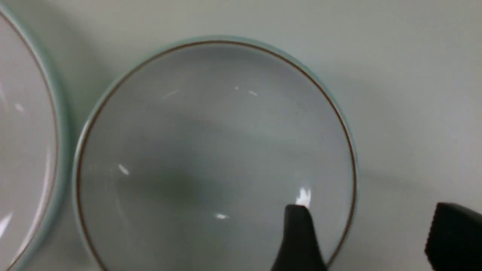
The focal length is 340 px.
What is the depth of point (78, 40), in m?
0.186
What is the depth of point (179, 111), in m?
0.192
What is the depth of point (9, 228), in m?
0.171
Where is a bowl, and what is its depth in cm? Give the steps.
Location: (214, 158)
Edge pixels: (76, 153), (355, 153)
Size in pixels = 355 - 76 = 279 px
Actual size: about 15.6 cm
Distance = focal length * actual size / size in pixels = 340 * 15.6 / 279 = 19.0 cm
